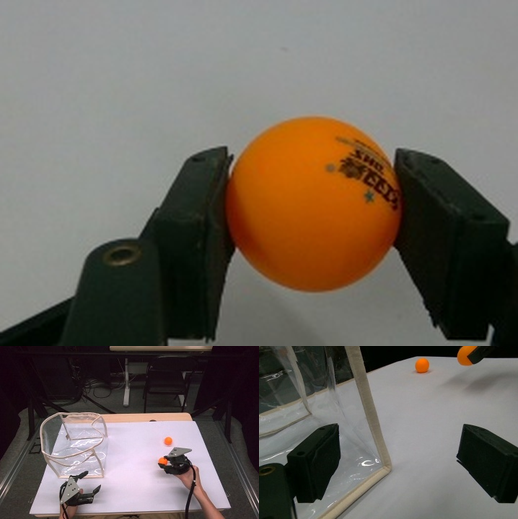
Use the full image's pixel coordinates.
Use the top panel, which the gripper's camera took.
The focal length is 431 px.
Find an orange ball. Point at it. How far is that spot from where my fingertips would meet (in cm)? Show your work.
Where the fingertips would meet: at (310, 183), depth ≈ 11.2 cm
Orange ball: at (313, 204), depth ≈ 8.2 cm
Ahead = object depth - fingertip depth = 8.2 - 11.2 = -3.0 cm
Right of the fingertips ≈ -0.2 cm
Down from the fingertips ≈ 0.2 cm
Distance = √(ahead² + right² + down²) = √((-3.0)² + (-0.2)² + 0.2²) = 3.0 cm
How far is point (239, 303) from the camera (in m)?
0.149
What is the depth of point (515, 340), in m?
0.067
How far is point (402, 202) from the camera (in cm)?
9.2
